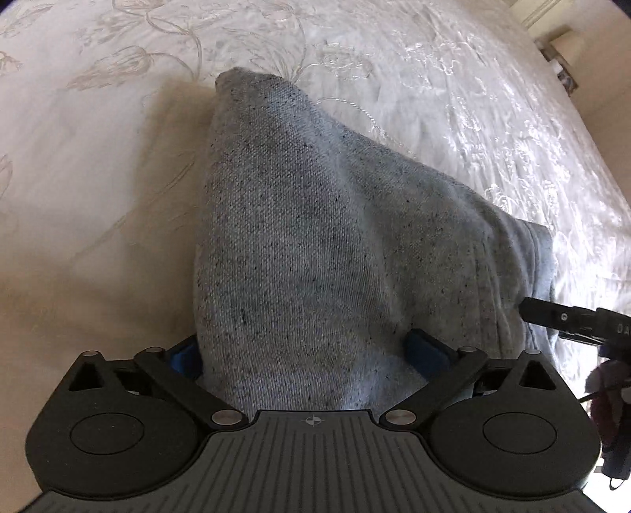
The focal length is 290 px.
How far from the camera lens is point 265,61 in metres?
0.177

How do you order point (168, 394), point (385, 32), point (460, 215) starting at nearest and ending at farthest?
1. point (168, 394)
2. point (460, 215)
3. point (385, 32)

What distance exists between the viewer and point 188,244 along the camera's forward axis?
134mm

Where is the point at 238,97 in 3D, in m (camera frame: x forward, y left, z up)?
(0.122, 0.038, 0.082)

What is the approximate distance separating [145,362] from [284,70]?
0.674ft

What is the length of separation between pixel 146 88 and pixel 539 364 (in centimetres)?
24.4

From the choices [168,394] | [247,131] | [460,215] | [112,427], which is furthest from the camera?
[460,215]

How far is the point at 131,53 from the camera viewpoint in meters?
0.140

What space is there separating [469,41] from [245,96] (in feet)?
1.701

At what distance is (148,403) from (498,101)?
0.483 m

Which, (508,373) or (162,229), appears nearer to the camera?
(508,373)

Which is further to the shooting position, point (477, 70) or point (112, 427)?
point (477, 70)

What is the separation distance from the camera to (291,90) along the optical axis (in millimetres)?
132

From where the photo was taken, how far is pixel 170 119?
14.2 centimetres

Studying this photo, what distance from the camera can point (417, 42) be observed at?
27.5 centimetres

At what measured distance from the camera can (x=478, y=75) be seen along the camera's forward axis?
0.318 meters

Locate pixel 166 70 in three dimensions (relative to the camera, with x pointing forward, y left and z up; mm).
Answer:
(148, 103, 133)

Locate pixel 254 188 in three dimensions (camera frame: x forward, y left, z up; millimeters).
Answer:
(118, 26, 32)

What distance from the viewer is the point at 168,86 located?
5.75 inches

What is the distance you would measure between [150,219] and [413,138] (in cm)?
19.8

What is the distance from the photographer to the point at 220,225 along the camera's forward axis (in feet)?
0.369

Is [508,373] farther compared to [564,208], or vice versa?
[564,208]
